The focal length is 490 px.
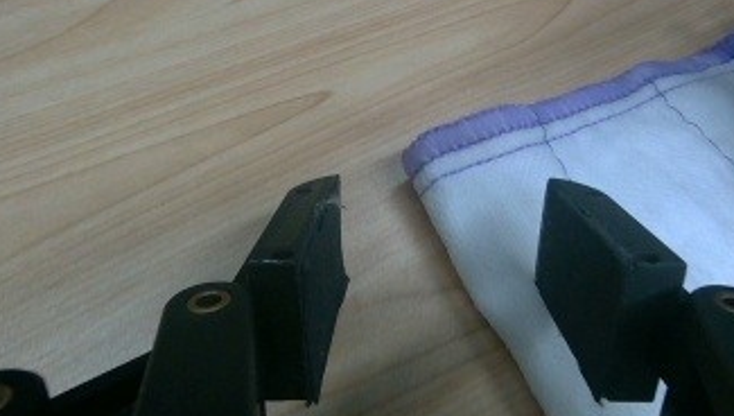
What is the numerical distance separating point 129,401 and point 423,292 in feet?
0.216

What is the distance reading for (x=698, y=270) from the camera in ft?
0.332

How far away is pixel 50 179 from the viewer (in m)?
0.123

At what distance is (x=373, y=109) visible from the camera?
0.458 ft

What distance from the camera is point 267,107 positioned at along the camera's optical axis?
0.451ft

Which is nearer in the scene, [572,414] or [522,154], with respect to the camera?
[572,414]

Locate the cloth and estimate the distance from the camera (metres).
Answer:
(685,177), 0.120 metres

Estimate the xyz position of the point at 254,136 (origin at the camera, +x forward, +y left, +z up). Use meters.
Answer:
(0.133, 0.030, 0.019)

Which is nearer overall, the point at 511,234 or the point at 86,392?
the point at 86,392

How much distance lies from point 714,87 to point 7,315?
0.195 metres

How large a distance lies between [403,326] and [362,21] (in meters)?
0.098

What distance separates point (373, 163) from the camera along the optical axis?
0.131m

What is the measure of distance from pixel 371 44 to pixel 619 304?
11.1 centimetres

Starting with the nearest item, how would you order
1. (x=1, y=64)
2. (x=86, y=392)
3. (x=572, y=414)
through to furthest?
(x=86, y=392) < (x=572, y=414) < (x=1, y=64)

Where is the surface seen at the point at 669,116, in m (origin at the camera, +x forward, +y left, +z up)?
(0.134, -0.087, 0.026)

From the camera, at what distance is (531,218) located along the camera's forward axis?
105 millimetres

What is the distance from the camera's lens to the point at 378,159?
13.2 centimetres

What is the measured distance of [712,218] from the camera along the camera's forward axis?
0.112m
